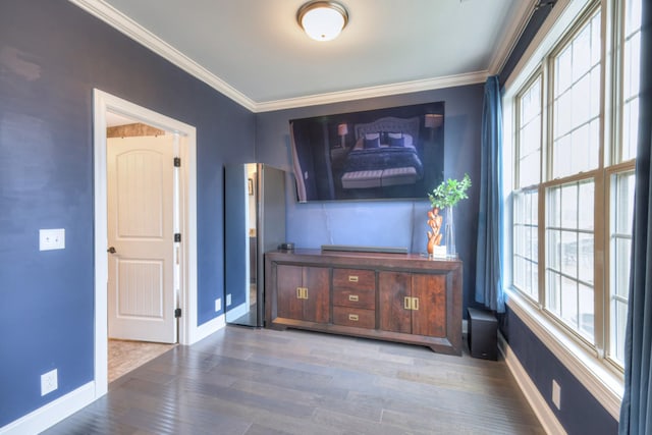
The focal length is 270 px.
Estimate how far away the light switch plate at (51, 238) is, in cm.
167.3
